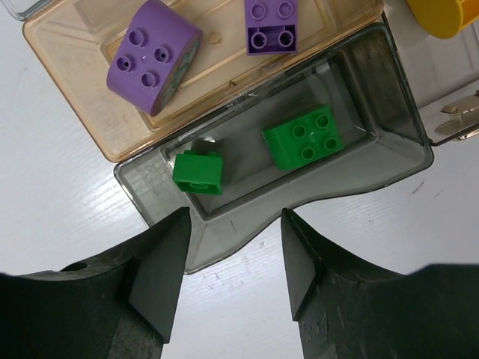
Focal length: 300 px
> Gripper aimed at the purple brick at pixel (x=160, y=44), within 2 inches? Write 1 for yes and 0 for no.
0
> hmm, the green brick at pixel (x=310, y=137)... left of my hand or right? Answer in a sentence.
For the green brick at pixel (x=310, y=137), it's right.
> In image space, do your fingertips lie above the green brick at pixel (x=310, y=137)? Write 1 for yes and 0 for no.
0.
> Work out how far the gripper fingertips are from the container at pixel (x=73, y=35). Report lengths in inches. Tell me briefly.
Close to 5.6 inches.
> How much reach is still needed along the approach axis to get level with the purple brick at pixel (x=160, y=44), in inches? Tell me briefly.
Roughly 3.2 inches.
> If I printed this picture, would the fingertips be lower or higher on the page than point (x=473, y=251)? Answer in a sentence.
In the picture, the fingertips appear higher than point (x=473, y=251).
